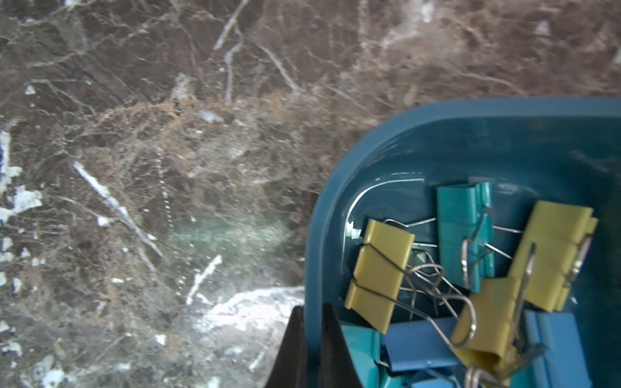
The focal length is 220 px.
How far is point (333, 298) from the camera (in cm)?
11.6
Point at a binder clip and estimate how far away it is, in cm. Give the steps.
Pixel: (379, 275)
Edges: (365, 319), (393, 226)
Apparent span = sqrt((393 - 365)^2 + (319 - 226)^2) = 97 px
True span ≈ 4.6 cm
Distance = focal length * true span / apparent span = 220 * 4.6 / 97 = 10.4 cm
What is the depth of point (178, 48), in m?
0.142
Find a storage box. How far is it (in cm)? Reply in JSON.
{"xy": [315, 235], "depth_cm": 7.0}
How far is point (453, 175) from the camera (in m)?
0.114
